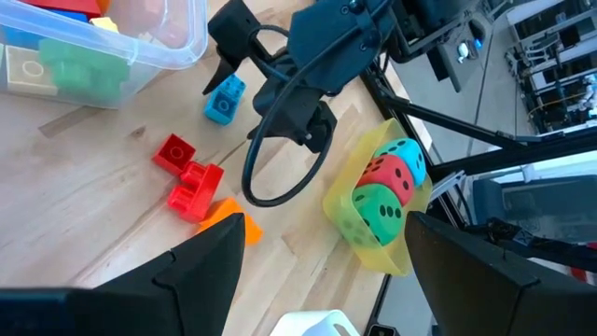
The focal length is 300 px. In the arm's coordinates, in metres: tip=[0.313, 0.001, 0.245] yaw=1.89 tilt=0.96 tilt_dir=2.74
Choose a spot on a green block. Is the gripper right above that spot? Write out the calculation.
Green block: at (376, 201)
Where the gripper would land: (128, 252)
Gap right in the picture: about 0.320 m
Gap up in the picture: about 0.085 m
Picture right, in the arm's axes = (cos(yaw), sin(yaw)) = (cos(1.89), sin(1.89)) = (-0.314, 0.949)
Picture up, in the arm's axes = (-sin(yaw), cos(yaw)) = (-0.949, -0.314)
Move = gap right * picture right + gap up * picture up = 0.320 * (-0.314, 0.949) + 0.085 * (-0.949, -0.314) = (-0.181, 0.277) m
New position = tip + move = (0.313, 0.001) + (-0.181, 0.277) = (0.132, 0.278) m
Length of the move = sqrt((-0.181)^2 + 0.277^2) = 0.331 m
Lined up (within 0.02 m)? 0.331 >= 0.02, so no
